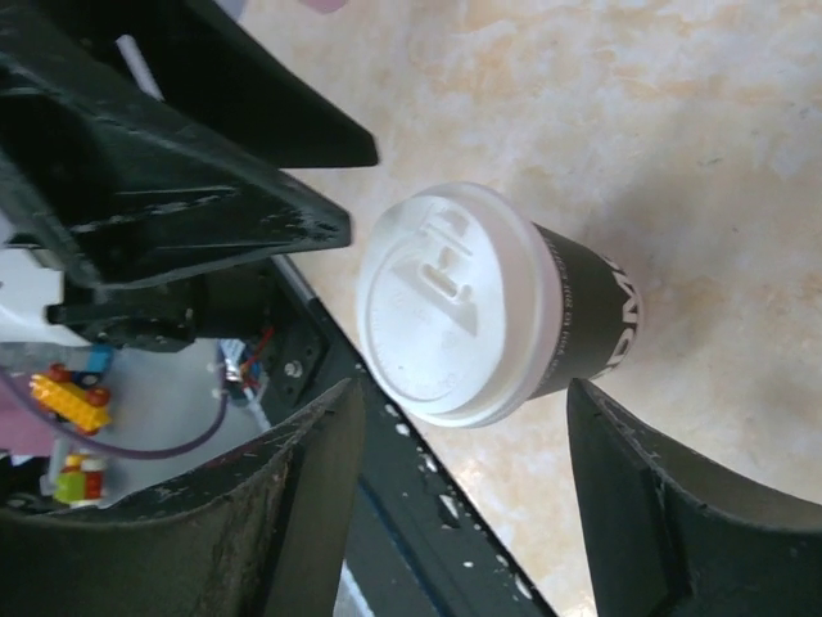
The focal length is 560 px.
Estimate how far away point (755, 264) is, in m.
0.241
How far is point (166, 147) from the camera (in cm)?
15.1
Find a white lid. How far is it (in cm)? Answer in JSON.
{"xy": [459, 302], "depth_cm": 18.9}
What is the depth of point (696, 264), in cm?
25.8
